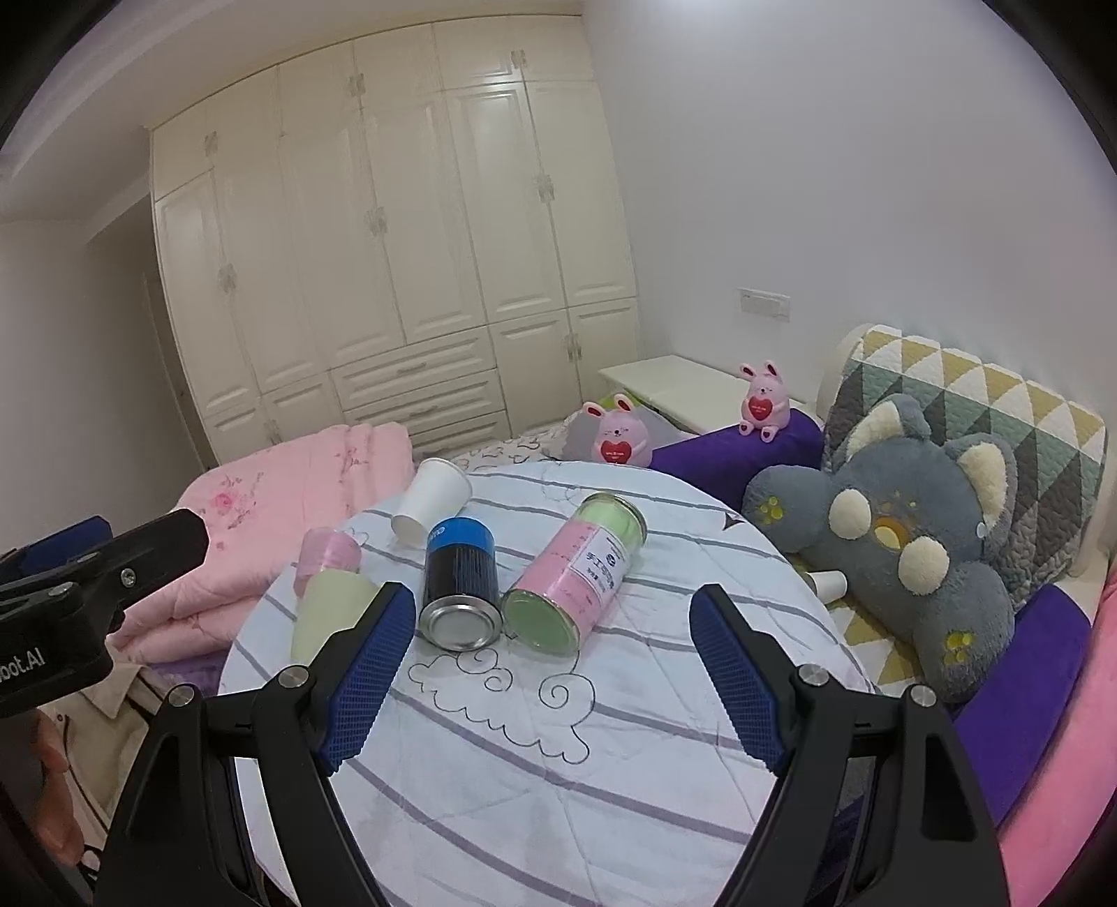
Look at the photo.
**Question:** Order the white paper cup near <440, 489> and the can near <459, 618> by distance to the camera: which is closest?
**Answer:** can

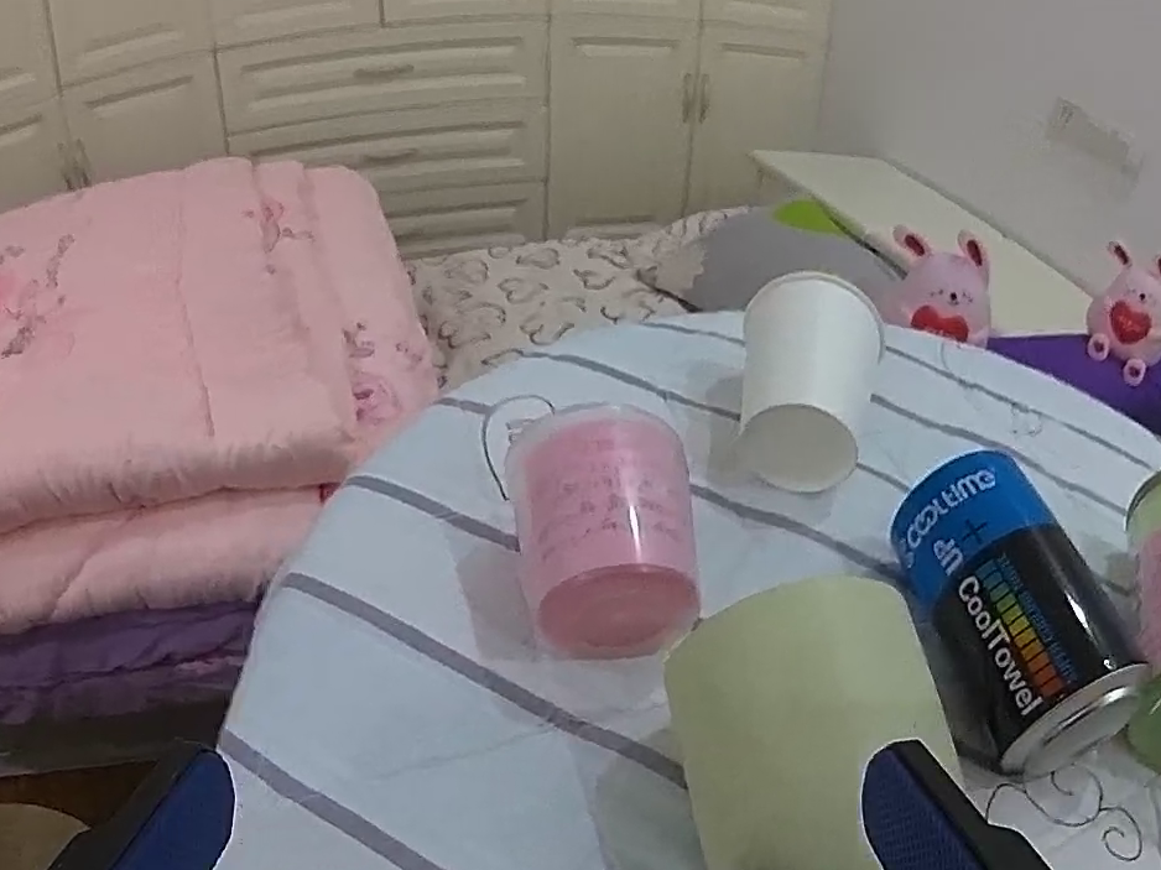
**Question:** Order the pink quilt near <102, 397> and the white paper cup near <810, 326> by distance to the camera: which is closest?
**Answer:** white paper cup

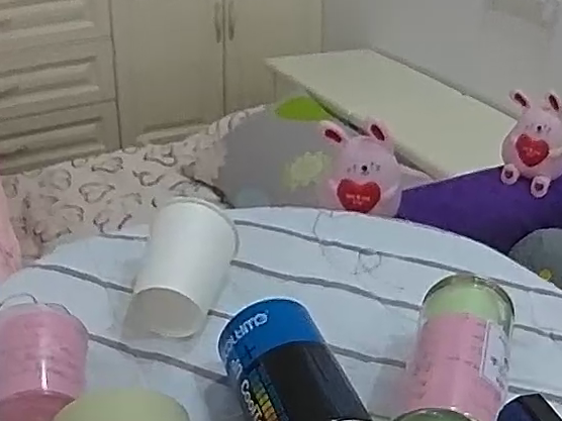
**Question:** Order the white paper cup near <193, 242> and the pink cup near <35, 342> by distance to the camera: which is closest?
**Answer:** pink cup

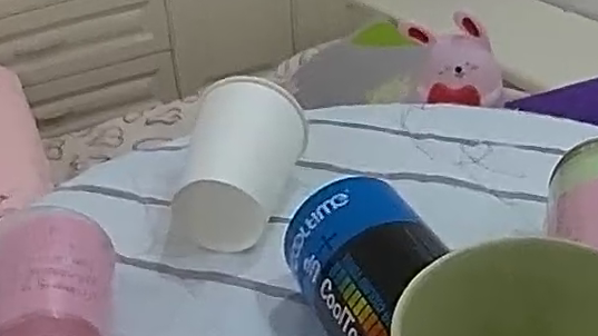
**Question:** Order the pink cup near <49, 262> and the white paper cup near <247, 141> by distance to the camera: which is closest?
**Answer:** pink cup

